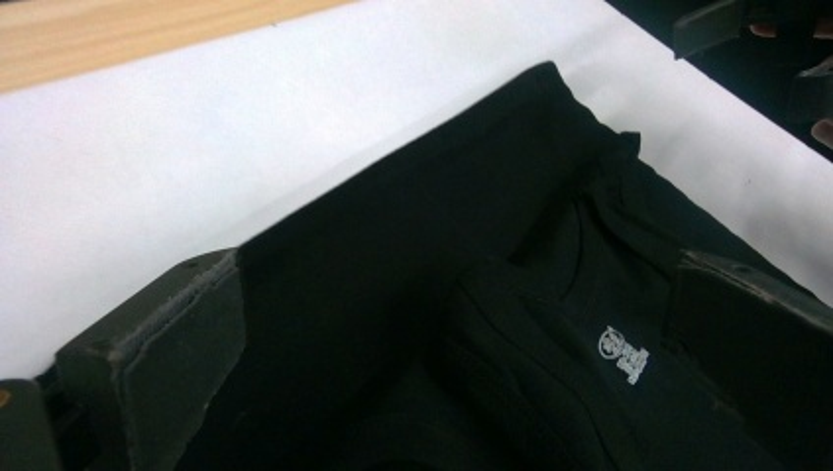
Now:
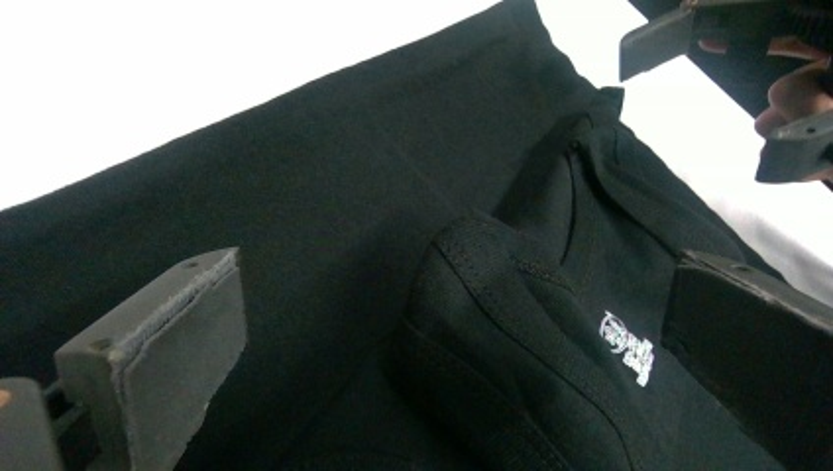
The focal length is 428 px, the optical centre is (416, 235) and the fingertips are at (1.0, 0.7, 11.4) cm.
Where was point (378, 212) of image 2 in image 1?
[422, 256]
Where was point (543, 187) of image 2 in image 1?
[552, 230]
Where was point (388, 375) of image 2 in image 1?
[427, 368]
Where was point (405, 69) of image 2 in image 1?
[444, 143]
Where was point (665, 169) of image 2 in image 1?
[680, 203]
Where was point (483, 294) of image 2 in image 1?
[491, 314]
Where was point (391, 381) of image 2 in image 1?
[433, 375]
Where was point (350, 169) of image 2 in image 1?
[403, 226]
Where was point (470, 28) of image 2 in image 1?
[498, 100]
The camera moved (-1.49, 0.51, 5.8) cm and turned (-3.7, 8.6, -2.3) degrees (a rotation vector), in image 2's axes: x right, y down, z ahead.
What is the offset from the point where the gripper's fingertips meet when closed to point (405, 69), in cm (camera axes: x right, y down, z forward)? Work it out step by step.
In image 1: (444, 143)
Lens distortion: small
Without the rotation = (444, 143) rotated by (3.7, -8.6, 2.3) degrees = (384, 113)
Disparity in y = 113 - 69 = 44 px
Pixels from centre = 113 - 235 = -122 px
Depth = (focal length · move down - pixels from centre · move ahead) / disparity = (428 · 0.51 - (-122) · 5.8) / 44 = (218.28 - (-707.6)) / 44 = 925.88 / 44 = 21.0 cm
Right of the camera = (x - centre x) · depth / focal length = (405 - 416) · 21.0 / 428 = -0.5 cm
Down from the camera = (y - centre y) · depth / focal length = (69 - 235) · 21.0 / 428 = -8.1 cm
Offset = (right, down, depth) - fingertips = (-0.5, -8.1, 21.0) - (1.0, 0.7, 11.4) = (-1.5, -8.8, 9.6) cm
Between the fingers? no
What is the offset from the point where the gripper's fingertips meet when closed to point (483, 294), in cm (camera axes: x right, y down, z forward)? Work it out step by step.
In image 1: (491, 314)
Lens distortion: small
Without the rotation = (491, 314) rotated by (3.7, -8.6, 2.3) degrees = (423, 286)
Disparity in x = 423 - 483 = -60 px
Pixels from centre = 423 - 416 = 7 px
Depth = (focal length · move right - pixels from centre · move ahead) / disparity = (428 · (-1.49) - 7 · 5.8) / (-60) = (-637.72 - 40.6) / (-60) = -678.32 / (-60) = 11.3 cm
Right of the camera = (x - centre x) · depth / focal length = (483 - 416) · 11.3 / 428 = 1.8 cm
Down from the camera = (y - centre y) · depth / focal length = (294 - 235) · 11.3 / 428 = 1.6 cm
Offset = (right, down, depth) - fingertips = (1.8, 1.6, 11.3) - (1.0, 0.7, 11.4) = (0.8, 0.9, -0.1) cm
Between the fingers? yes
